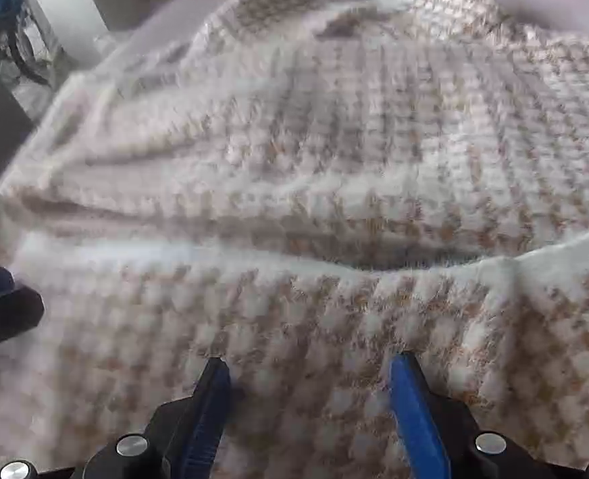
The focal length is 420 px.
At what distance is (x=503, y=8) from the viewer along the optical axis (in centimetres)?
24.8

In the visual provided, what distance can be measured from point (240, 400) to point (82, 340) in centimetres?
7.4

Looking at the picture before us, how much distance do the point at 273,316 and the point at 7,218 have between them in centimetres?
21.7

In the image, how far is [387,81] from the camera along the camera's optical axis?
0.215m

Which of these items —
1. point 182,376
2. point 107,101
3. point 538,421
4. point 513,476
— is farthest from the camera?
point 107,101

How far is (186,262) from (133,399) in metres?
0.058

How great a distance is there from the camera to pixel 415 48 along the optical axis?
228mm

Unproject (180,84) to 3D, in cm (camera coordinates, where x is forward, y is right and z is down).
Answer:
(26.1, -7.7, -10.5)

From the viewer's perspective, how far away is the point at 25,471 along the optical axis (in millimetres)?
62

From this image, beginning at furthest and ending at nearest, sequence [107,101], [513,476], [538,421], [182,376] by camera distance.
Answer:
[107,101] > [182,376] > [538,421] > [513,476]

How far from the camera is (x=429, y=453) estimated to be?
0.253 feet

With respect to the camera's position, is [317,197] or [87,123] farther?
[87,123]

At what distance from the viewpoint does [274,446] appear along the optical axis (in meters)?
0.119

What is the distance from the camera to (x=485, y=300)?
12.5 centimetres

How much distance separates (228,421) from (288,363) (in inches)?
1.10

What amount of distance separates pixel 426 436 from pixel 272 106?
0.566 ft

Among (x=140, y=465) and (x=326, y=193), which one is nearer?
(x=140, y=465)

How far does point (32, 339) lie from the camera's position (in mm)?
173

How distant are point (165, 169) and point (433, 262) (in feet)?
0.469

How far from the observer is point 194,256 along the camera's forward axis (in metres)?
0.165

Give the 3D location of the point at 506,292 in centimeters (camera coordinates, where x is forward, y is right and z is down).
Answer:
(12.4, 6.9, 1.7)

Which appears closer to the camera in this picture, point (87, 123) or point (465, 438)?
point (465, 438)

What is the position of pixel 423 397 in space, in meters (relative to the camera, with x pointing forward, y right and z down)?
(0.093, 0.031, 0.038)
